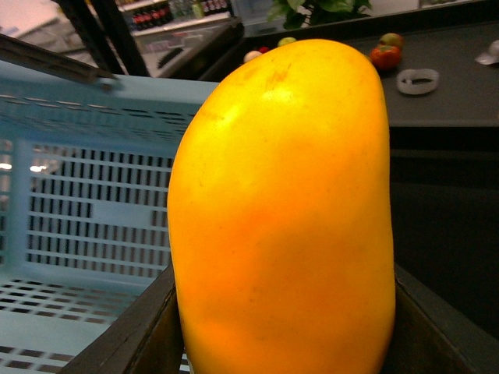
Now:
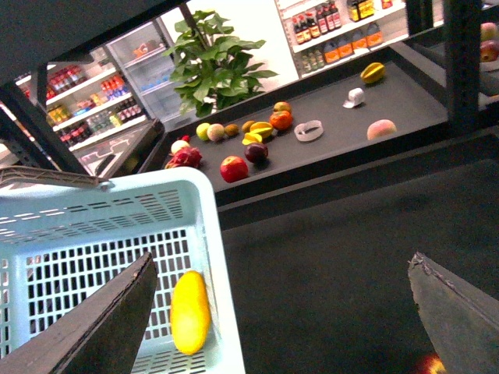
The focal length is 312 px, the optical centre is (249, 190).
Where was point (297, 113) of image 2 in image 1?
[409, 54]
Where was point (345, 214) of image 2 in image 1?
[431, 208]
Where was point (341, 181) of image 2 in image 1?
[443, 164]
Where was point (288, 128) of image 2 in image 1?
[390, 71]
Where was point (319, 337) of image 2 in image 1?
hidden
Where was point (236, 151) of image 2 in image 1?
hidden
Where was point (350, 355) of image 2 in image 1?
out of view
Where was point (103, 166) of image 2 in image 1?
[167, 59]
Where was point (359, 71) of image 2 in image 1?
out of view
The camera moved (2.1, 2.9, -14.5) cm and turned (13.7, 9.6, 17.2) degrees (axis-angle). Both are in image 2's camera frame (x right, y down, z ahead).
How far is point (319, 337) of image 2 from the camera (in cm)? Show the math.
In image 1: hidden, so can't triangulate
Depth ≈ 54.6 cm
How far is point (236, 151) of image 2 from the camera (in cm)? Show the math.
In image 1: hidden, so can't triangulate
Depth ≈ 125.3 cm
